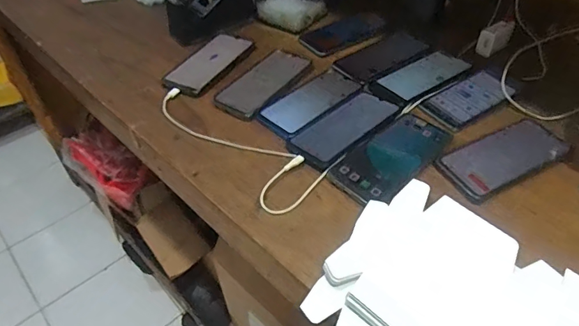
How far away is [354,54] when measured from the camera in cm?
74.3

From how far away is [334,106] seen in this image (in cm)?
63.9

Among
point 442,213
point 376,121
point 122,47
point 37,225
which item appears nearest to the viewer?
point 442,213

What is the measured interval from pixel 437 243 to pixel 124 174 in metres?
0.82

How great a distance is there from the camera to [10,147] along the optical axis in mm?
1836

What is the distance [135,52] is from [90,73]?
82mm

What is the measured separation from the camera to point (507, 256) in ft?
1.48

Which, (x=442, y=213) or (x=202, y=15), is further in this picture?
(x=202, y=15)

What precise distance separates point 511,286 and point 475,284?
0.04 m

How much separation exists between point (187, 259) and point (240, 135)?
0.49 m

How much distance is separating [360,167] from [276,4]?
1.466 feet

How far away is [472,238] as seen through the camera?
1.543ft

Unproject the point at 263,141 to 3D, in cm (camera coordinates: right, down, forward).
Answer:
(-3.6, -3.0, 60.5)

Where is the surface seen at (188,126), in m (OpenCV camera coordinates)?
(-0.147, -0.053, 0.642)

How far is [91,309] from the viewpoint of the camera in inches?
53.32

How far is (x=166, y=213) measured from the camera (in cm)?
106.8

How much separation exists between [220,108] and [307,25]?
26.2 cm

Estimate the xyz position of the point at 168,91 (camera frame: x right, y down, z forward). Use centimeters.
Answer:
(-19.0, -11.2, 69.5)

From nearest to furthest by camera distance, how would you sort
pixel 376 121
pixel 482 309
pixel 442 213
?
pixel 482 309, pixel 442 213, pixel 376 121

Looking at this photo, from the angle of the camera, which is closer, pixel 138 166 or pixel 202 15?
pixel 202 15

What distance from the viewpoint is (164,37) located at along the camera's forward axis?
824mm

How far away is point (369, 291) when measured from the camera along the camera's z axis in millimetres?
427

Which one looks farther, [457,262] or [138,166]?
[138,166]
